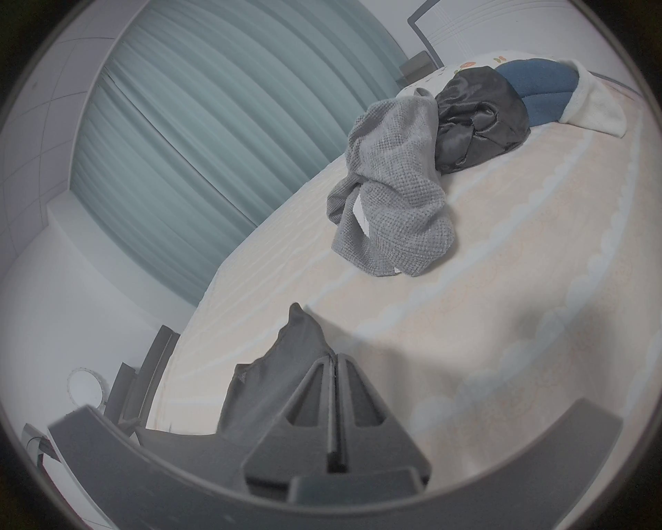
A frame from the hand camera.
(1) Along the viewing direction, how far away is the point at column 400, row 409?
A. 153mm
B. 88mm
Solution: B
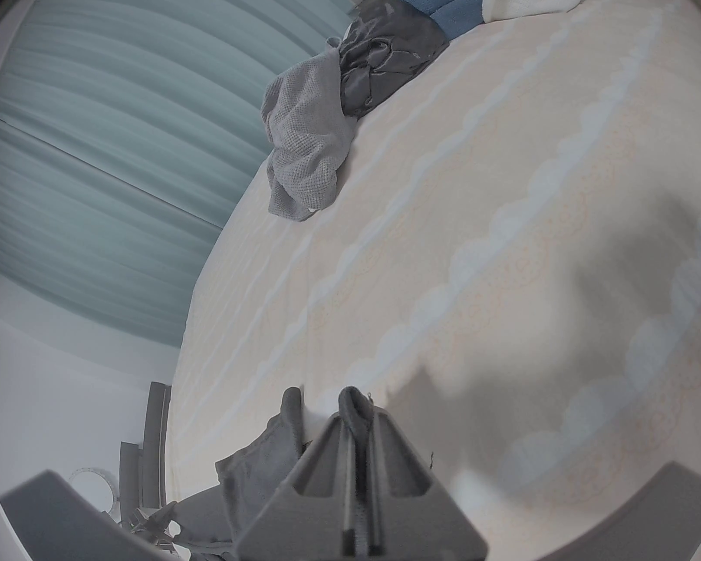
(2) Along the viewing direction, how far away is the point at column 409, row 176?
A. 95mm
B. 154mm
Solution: B
